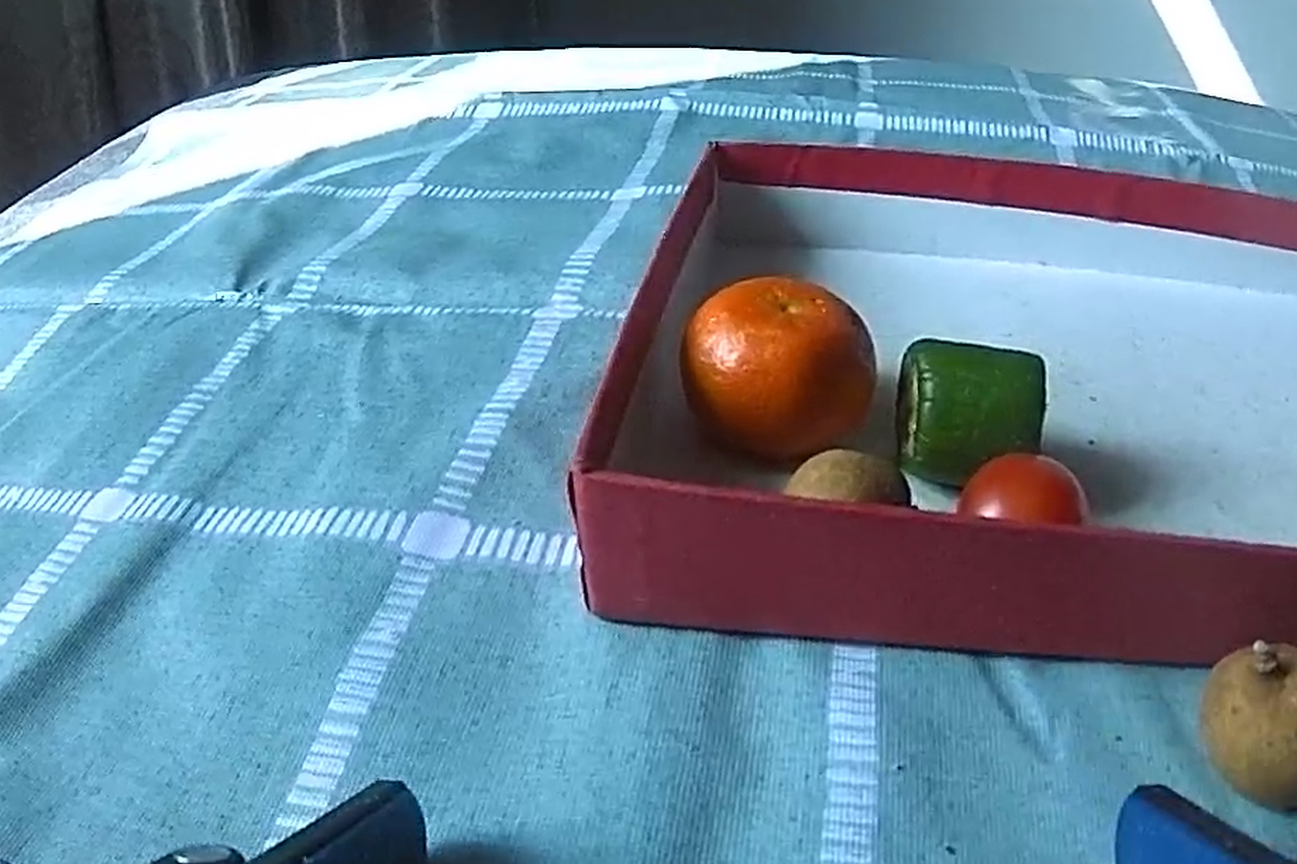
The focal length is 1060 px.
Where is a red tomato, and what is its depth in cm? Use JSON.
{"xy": [1021, 491], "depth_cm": 19.6}
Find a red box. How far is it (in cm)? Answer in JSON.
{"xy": [1083, 577], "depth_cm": 17.7}
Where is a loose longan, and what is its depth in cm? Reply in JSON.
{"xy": [1282, 722], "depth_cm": 15.6}
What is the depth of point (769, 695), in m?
0.187
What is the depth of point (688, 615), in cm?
19.4
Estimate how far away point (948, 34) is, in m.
1.081
